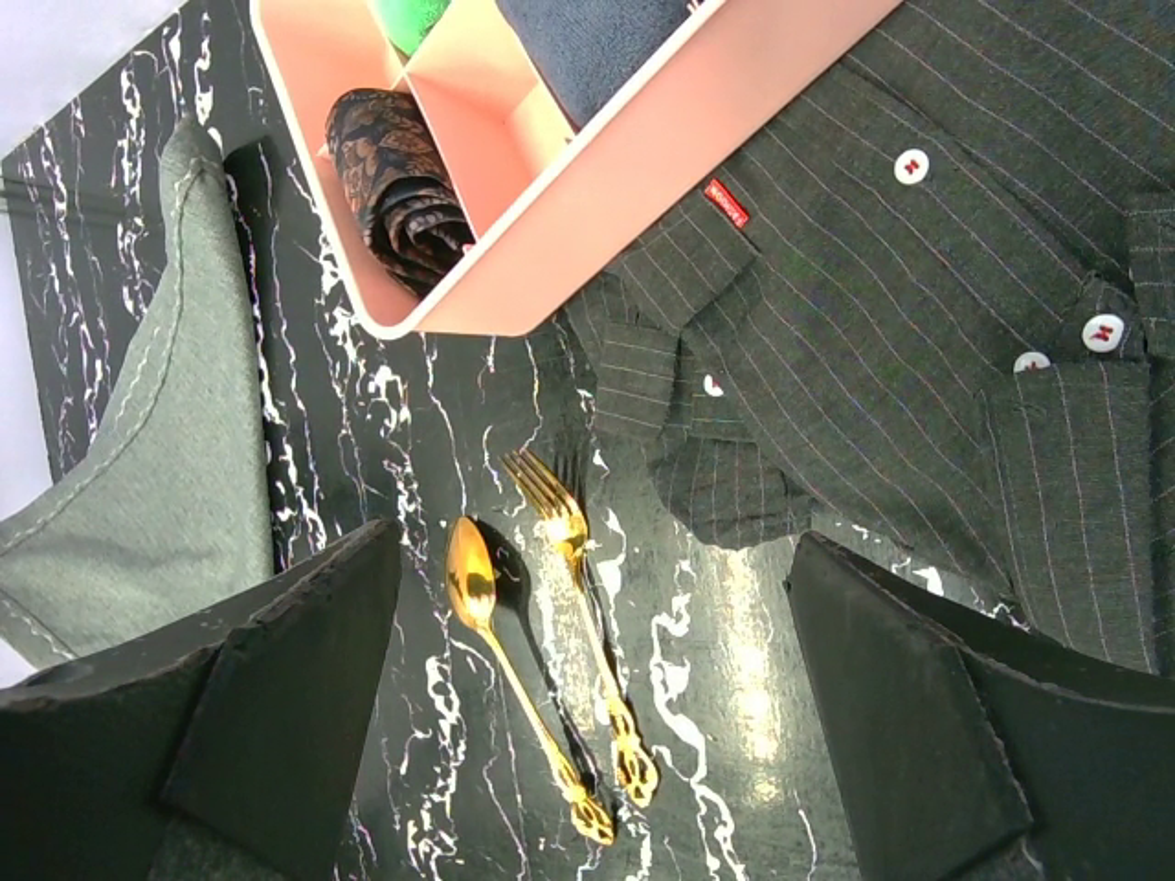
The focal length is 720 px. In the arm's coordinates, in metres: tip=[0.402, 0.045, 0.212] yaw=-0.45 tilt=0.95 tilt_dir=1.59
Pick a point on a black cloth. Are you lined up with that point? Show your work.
Black cloth: at (858, 312)
Where the gripper would land if it went straight down: (813, 475)
Error right in the picture ≈ 0.019 m
Error up in the picture ≈ 0.062 m
Picture right, in the arm's axes = (cos(yaw), sin(yaw)) = (cos(-0.45), sin(-0.45)) = (0.900, -0.435)
Picture up, in the arm's axes = (-sin(yaw), cos(yaw)) = (0.435, 0.900)
Move = error right · picture right + error up · picture up = 0.019 · (0.900, -0.435) + 0.062 · (0.435, 0.900) = (0.044, 0.048) m
Target = tip + move = (0.402, 0.045) + (0.044, 0.048) = (0.446, 0.093) m
Length of the move = √(0.044² + 0.048²) = 0.065 m
Lined up (within 0.02 m)? 0.065 ≥ 0.02, so no
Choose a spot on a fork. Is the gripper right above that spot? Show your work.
Fork: at (544, 490)
Where the gripper would land if it went straight down: (813, 475)
Error right in the picture ≈ -0.158 m
Error up in the picture ≈ -0.018 m
Picture right, in the arm's axes = (cos(yaw), sin(yaw)) = (cos(-0.45), sin(-0.45)) = (0.900, -0.435)
Picture up, in the arm's axes = (-sin(yaw), cos(yaw)) = (0.435, 0.900)
Move = error right · picture right + error up · picture up = -0.158 · (0.900, -0.435) + (-0.018) · (0.435, 0.900) = (-0.150, 0.053) m
Target = tip + move = (0.402, 0.045) + (-0.150, 0.053) = (0.252, 0.098) m
Length of the move = √((-0.150)² + 0.053²) = 0.159 m
Lined up (within 0.02 m)? 0.159 ≥ 0.02, so no
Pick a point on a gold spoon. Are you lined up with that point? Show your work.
Gold spoon: at (467, 569)
Where the gripper would land if it went straight down: (813, 475)
Error right in the picture ≈ -0.212 m
Error up in the picture ≈ -0.068 m
Picture right, in the arm's axes = (cos(yaw), sin(yaw)) = (cos(-0.45), sin(-0.45)) = (0.900, -0.435)
Picture up, in the arm's axes = (-sin(yaw), cos(yaw)) = (0.435, 0.900)
Move = error right · picture right + error up · picture up = -0.212 · (0.900, -0.435) + (-0.068) · (0.435, 0.900) = (-0.220, 0.031) m
Target = tip + move = (0.402, 0.045) + (-0.220, 0.031) = (0.182, 0.076) m
Length of the move = √((-0.220)² + 0.031²) = 0.222 m
Lined up (within 0.02 m)? 0.222 ≥ 0.02, so no
